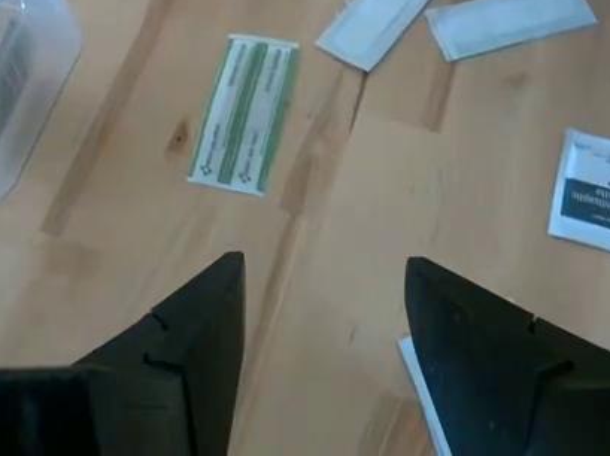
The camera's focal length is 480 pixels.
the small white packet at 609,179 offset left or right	Right 15 centimetres
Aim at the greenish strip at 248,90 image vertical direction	Up
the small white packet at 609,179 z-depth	23 centimetres
